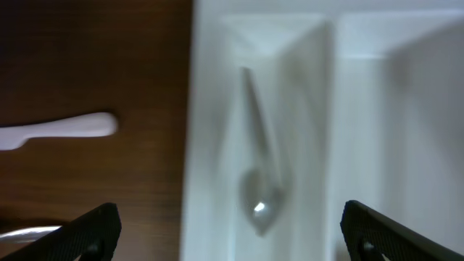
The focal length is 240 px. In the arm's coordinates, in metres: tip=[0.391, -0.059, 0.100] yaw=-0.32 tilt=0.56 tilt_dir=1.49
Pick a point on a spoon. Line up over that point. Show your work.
Spoon: pixel (262, 192)
Going straight down, the gripper lands at: (249, 181)
Offset right in the image ≈ 0.010 m
Offset up in the image ≈ -0.009 m
Image right, in the arm's axes = (cos(yaw), sin(yaw)) = (cos(-0.32), sin(-0.32)) = (0.949, -0.315)
Image up, in the arm's axes = (-sin(yaw), cos(yaw)) = (0.315, 0.949)
Move = offset right × image right + offset up × image up = 0.010 × (0.949, -0.315) + (-0.009) × (0.315, 0.949) = (0.007, -0.012) m
New position = tip + move = (0.391, -0.059) + (0.007, -0.012) = (0.398, -0.071) m
Length of the move = √(0.007² + (-0.012)²) = 0.014 m
Already lined up (within 0.02 m)? 0.014 < 0.02, so yes
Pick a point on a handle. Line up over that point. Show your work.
Handle: pixel (94, 124)
Going straight down, the gripper lands at: (249, 181)
Offset right in the image ≈ -0.147 m
Offset up in the image ≈ 0.048 m
Image right, in the arm's axes = (cos(yaw), sin(yaw)) = (cos(-0.32), sin(-0.32)) = (0.949, -0.315)
Image up, in the arm's axes = (-sin(yaw), cos(yaw)) = (0.315, 0.949)
Move = offset right × image right + offset up × image up = -0.147 × (0.949, -0.315) + 0.048 × (0.315, 0.949) = (-0.124, 0.092) m
New position = tip + move = (0.391, -0.059) + (-0.124, 0.092) = (0.267, 0.033) m
Length of the move = √((-0.124)² + 0.092²) = 0.154 m
Already lined up (within 0.02 m)? 0.154 ≥ 0.02, so no
